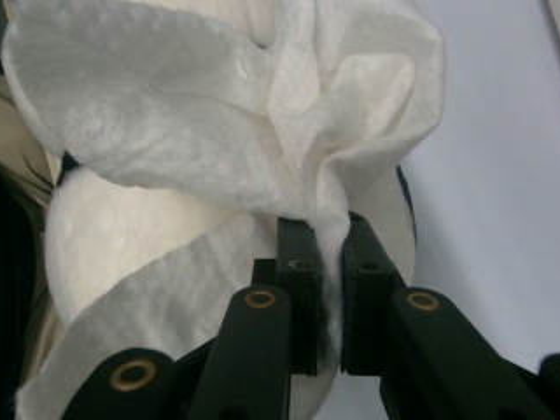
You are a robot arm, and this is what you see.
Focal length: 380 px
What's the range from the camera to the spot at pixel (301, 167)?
The spot at pixel (301, 167) sits about 0.098 metres away.
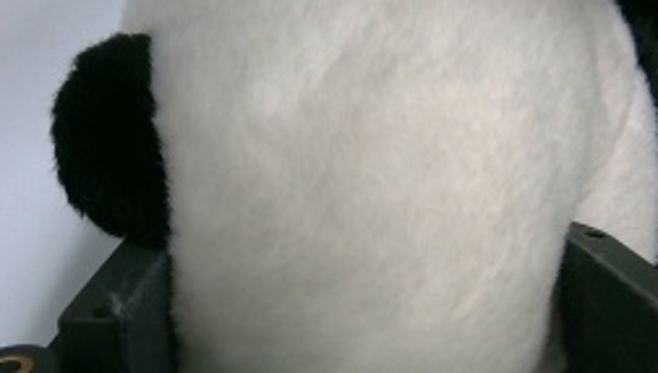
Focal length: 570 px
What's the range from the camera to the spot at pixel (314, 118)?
The spot at pixel (314, 118) sits about 0.077 metres away.
